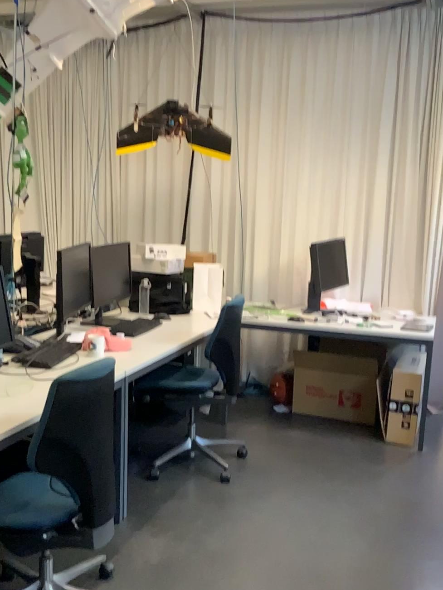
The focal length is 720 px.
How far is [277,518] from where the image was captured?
3434mm

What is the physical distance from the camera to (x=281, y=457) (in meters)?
4.27

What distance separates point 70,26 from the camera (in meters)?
3.96

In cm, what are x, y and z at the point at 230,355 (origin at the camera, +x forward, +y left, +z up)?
(437, -5, -37)

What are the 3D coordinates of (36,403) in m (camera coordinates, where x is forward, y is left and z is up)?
(2.68, 0.69, -0.41)

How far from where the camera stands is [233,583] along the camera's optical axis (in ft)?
9.29

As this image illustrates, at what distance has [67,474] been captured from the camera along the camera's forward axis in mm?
2355

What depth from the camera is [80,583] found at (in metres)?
2.70

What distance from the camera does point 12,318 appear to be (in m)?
3.48

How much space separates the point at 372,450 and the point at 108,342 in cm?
182

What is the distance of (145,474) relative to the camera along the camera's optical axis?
12.6ft

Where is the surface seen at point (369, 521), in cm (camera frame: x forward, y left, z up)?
(344, -71, -109)

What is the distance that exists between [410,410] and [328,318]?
77cm

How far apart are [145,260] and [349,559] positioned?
254 centimetres

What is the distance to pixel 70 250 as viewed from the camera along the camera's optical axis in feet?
12.1
